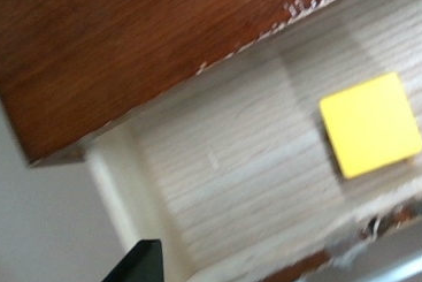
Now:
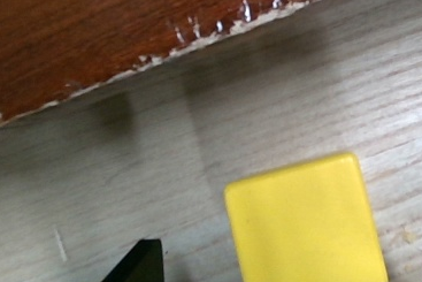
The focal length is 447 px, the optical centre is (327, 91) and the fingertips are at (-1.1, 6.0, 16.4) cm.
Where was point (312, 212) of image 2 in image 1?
[373, 109]
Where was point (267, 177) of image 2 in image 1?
[344, 91]
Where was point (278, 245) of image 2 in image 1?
[355, 131]
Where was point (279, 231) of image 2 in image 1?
[354, 122]
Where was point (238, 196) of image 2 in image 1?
[327, 104]
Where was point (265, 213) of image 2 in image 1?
[344, 112]
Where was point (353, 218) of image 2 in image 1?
[399, 109]
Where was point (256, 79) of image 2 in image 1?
[325, 38]
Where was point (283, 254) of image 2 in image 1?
[358, 136]
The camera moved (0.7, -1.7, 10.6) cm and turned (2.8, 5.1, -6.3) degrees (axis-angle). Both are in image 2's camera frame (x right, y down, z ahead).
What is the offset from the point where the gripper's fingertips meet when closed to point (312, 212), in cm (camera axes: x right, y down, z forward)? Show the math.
Same point in image 1: (373, 109)
Lens distortion: small
Corrected for the turn = (373, 109) rotated by (-2.8, -5.1, 6.3) degrees = (330, 134)
Parallax in y = 134 - 212 = -78 px
Pixels from centre = 134 - 91 = 43 px
Depth = (focal length * move down - pixels from centre * move ahead) / parallax = (447 * (-1.7) - 43 * 10.6) / (-78) = (-759.9 - 455.8) / (-78) = -1215.7 / (-78) = 15.6 cm
Right of the camera = (x - centre x) * depth / focal length = (312 - 327) * 15.6 / 447 = -0.5 cm
Down from the camera = (y - centre y) * depth / focal length = (212 - 91) * 15.6 / 447 = 4.2 cm
Offset = (right, down, depth) - fingertips = (-0.5, 4.2, 15.6) - (-1.1, 6.0, 16.4) = (0.6, -1.8, -0.8) cm
Between the fingers? no
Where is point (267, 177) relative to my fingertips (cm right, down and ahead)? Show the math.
Same point in image 1: (344, 91)
Lens distortion: small
Corrected for the turn = (344, 91) rotated by (-2.8, -5.1, 6.3) degrees = (303, 113)
Parallax in y = 113 - 177 = -64 px
Pixels from centre = 113 - 91 = 22 px
Depth = (focal length * move down - pixels from centre * move ahead) / parallax = (447 * (-1.7) - 22 * 10.6) / (-64) = (-759.9 - 233.2) / (-64) = -993.1 / (-64) = 15.5 cm
Right of the camera = (x - centre x) * depth / focal length = (267 - 327) * 15.5 / 447 = -2.1 cm
Down from the camera = (y - centre y) * depth / focal length = (177 - 91) * 15.5 / 447 = 3.0 cm
Offset = (right, down, depth) - fingertips = (-2.1, 3.0, 15.5) - (-1.1, 6.0, 16.4) = (-1.0, -3.0, -0.9) cm
Between the fingers? no
